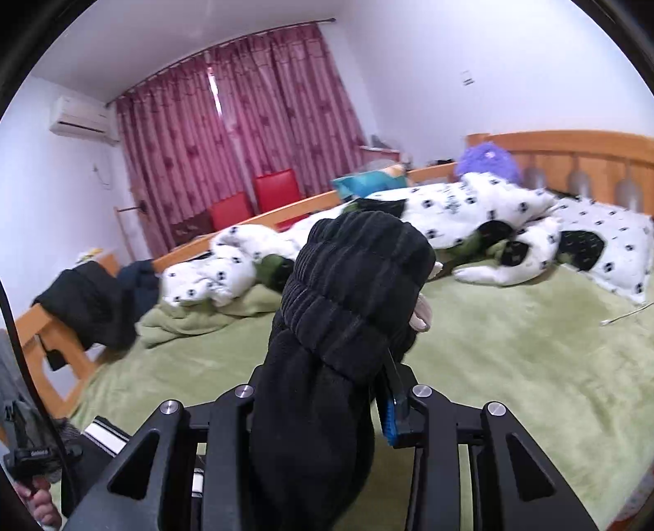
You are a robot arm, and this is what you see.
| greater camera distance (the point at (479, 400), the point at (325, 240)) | point at (479, 400) |
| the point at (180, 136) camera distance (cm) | 195.7 |
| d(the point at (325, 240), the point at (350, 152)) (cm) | 253.4 |
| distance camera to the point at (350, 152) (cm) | 236.4 |
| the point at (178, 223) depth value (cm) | 219.5 |
